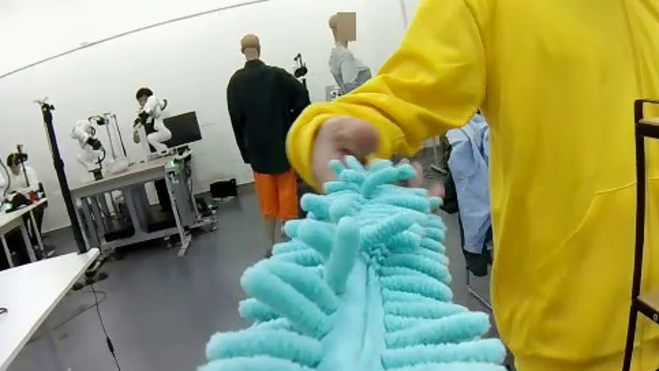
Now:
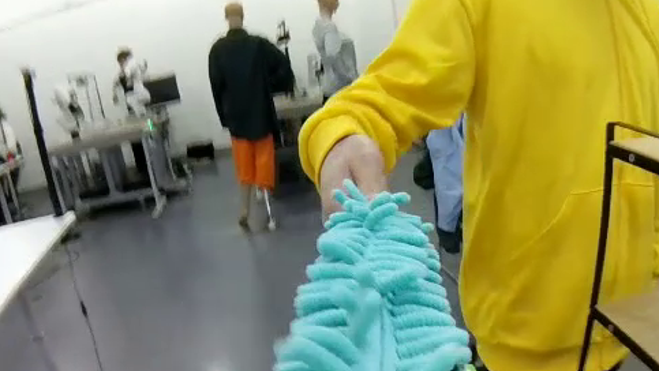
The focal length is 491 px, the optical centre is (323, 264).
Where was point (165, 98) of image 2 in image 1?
[188, 139]
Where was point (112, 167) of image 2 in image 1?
[136, 206]
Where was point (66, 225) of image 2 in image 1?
[89, 260]
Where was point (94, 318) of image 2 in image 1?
[121, 355]
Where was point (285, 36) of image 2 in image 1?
[302, 68]
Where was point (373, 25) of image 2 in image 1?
[388, 54]
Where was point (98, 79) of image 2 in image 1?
[119, 119]
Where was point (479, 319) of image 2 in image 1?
[513, 331]
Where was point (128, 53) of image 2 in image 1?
[147, 91]
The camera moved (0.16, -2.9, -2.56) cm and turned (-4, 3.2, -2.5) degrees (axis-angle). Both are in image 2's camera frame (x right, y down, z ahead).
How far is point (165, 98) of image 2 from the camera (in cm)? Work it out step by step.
In image 1: (188, 139)
Lens distortion: too large to triangulate
Estimated depth ≈ 524.0 cm
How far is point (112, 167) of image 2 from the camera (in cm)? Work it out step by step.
In image 1: (136, 206)
Lens distortion: too large to triangulate
Estimated depth ≈ 524.2 cm
